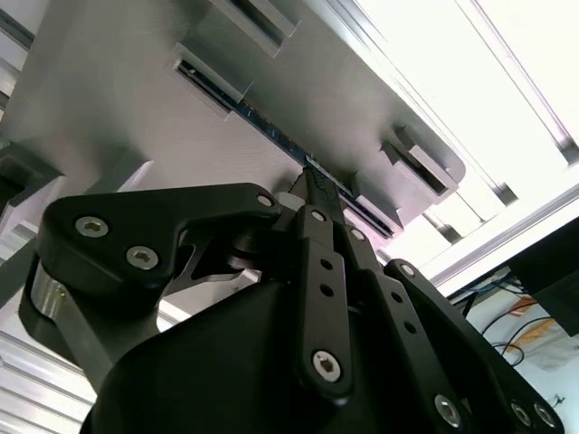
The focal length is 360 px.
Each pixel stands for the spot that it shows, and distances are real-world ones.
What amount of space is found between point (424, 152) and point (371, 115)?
35mm

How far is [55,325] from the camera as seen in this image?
0.269ft

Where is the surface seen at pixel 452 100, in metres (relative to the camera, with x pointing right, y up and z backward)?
(0.086, 0.060, -0.187)

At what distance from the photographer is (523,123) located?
0.630ft

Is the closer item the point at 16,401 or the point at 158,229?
the point at 158,229

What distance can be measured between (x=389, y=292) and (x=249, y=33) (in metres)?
0.12

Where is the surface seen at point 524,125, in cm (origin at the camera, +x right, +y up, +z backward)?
(12.8, 4.8, -19.3)

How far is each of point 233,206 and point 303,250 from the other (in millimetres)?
26

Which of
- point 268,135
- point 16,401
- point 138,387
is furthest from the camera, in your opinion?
point 16,401

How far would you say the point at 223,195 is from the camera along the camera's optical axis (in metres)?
0.11

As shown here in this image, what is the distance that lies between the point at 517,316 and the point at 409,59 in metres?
1.35

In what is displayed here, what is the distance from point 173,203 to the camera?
3.77 inches

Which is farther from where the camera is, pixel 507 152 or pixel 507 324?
pixel 507 324

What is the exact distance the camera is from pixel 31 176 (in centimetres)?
20.3

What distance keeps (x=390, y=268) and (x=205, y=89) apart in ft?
0.36

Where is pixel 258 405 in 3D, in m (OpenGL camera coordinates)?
(-0.005, -0.033, -0.061)

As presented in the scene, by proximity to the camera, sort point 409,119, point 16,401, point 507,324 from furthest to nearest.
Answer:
point 507,324 > point 16,401 > point 409,119

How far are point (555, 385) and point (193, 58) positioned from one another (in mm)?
1876

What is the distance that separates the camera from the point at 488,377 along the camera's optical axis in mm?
86

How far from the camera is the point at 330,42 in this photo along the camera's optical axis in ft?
0.56

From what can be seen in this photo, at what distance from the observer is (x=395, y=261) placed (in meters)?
0.12

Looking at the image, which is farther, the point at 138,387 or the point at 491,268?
the point at 491,268

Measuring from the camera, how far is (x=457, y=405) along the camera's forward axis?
6.9cm
